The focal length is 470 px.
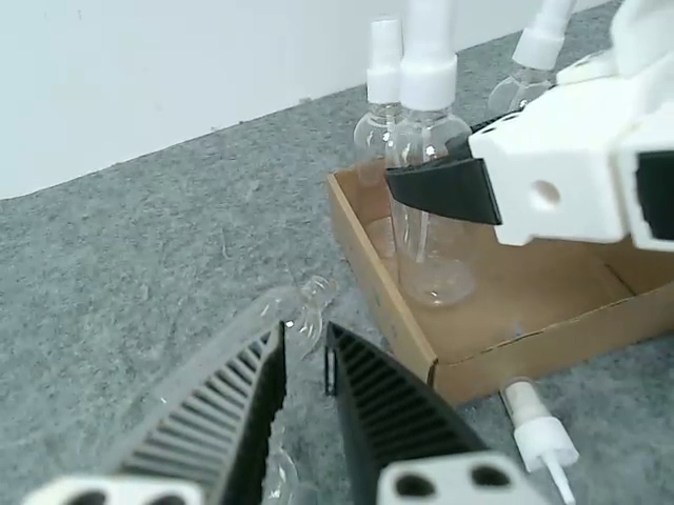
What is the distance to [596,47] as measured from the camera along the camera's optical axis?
444 millimetres

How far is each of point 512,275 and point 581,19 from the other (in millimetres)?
353

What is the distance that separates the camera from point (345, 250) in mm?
298

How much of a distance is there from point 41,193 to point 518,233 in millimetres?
397

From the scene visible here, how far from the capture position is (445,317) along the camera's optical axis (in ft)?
0.875

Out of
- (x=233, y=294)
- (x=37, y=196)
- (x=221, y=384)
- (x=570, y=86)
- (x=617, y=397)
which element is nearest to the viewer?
(x=221, y=384)

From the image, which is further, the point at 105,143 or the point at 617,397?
the point at 105,143

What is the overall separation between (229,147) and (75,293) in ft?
0.558

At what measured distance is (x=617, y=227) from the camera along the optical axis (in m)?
0.113

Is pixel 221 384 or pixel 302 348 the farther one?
pixel 302 348

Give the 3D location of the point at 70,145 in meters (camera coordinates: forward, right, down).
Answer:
(0.420, -0.234, -0.098)

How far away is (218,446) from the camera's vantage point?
0.087 meters

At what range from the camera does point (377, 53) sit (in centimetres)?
23.0

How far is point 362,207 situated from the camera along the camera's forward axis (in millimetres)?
309

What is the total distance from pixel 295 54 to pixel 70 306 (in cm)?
29.7

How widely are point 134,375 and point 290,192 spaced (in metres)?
0.167

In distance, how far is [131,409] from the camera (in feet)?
0.806

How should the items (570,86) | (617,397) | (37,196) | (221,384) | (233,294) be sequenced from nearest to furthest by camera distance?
(221,384) → (570,86) → (617,397) → (233,294) → (37,196)

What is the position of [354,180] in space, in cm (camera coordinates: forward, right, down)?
(29.3, 1.1, -4.7)

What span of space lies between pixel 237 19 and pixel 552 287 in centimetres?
33.5

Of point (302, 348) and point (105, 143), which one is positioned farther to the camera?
point (105, 143)

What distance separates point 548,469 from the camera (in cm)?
20.4

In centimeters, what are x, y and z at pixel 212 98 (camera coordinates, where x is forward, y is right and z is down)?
(44.4, -11.6, -14.8)
